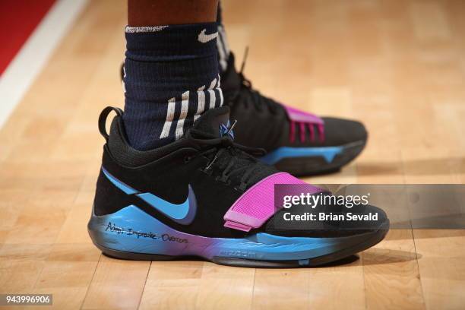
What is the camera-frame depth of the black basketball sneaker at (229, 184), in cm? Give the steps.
Opposite edges: (93, 200), (388, 219)
Real span across the view ≈ 29.7 cm
Span in pixels = √((388 − 93)² + (219 − 200)²) = 296 px
Focal length ≈ 1810 px
Depth = focal length × real span ÷ span in pixels = 1810 × 29.7 ÷ 296 = 181.6 cm
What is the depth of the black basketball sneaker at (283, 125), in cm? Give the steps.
Opposite edges: (221, 74), (362, 150)
Real span across the view ≈ 18.1 cm
Span in pixels = √((362 − 221)² + (150 − 74)²) = 160 px
Depth = focal length × real span ÷ span in pixels = 1810 × 18.1 ÷ 160 = 204.8 cm
